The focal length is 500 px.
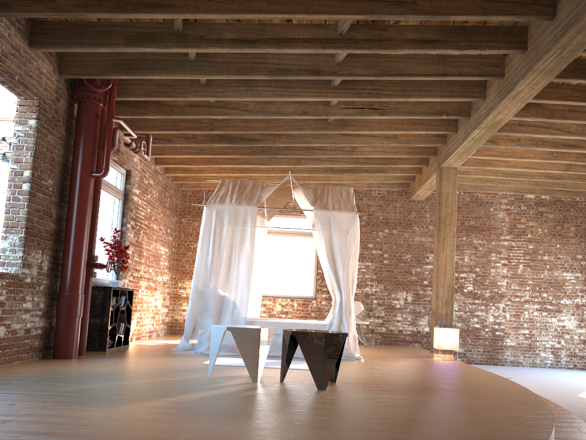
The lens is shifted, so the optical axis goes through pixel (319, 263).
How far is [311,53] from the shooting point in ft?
18.4

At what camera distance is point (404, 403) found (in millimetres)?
3874

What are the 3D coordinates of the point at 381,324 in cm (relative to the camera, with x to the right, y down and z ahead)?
(134, 129, 1068)

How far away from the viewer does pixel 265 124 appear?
24.1 feet

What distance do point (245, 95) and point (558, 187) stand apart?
7.20 metres

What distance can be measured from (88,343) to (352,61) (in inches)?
188

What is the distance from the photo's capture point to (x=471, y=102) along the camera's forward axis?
6.82m

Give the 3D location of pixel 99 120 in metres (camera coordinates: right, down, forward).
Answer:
(-2.56, -1.67, 5.89)

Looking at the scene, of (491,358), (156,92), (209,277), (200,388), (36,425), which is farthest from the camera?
(491,358)

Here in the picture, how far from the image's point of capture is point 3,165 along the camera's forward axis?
15.8 metres

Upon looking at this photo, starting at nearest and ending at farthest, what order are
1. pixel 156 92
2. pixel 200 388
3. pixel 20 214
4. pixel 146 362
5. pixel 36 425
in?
pixel 36 425
pixel 200 388
pixel 20 214
pixel 146 362
pixel 156 92

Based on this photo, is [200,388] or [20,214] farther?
[20,214]

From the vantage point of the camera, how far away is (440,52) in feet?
16.7

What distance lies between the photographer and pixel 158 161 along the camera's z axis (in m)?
9.04

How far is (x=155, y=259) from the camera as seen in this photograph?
9.39 m

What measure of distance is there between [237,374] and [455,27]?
13.4 feet

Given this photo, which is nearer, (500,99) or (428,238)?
(500,99)

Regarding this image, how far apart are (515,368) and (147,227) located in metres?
7.64

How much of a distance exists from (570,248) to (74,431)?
10.8m

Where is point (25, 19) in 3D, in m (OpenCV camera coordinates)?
(-2.82, -2.35, 4.85)

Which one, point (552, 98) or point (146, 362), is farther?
point (552, 98)

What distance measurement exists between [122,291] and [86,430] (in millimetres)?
4800

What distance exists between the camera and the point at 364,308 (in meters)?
10.7
